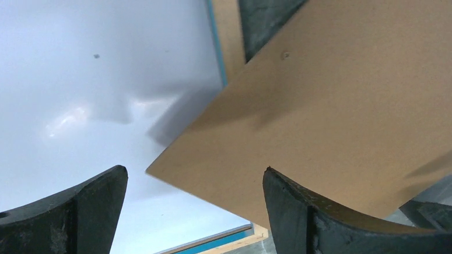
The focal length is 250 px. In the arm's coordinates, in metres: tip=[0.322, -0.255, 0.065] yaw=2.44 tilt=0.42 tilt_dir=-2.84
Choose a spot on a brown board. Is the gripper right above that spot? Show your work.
Brown board: pixel (330, 113)
Going straight down, the gripper lands at: (187, 150)
Gap right in the picture ≈ 0.117 m
Gap up in the picture ≈ 0.011 m
Picture right, in the arm's axes = (cos(yaw), sin(yaw)) = (cos(2.44), sin(2.44)) = (-0.764, 0.645)
Picture up, in the arm's axes = (-sin(yaw), cos(yaw)) = (-0.645, -0.764)
Move = gap right × picture right + gap up × picture up = 0.117 × (-0.764, 0.645) + 0.011 × (-0.645, -0.764) = (-0.096, 0.067) m
Goal = tip + move = (0.322, -0.255) + (-0.096, 0.067) = (0.226, -0.188) m
Length of the move = √((-0.096)² + 0.067²) = 0.117 m
Lined up (within 0.02 m)? 0.117 ≥ 0.02, so no
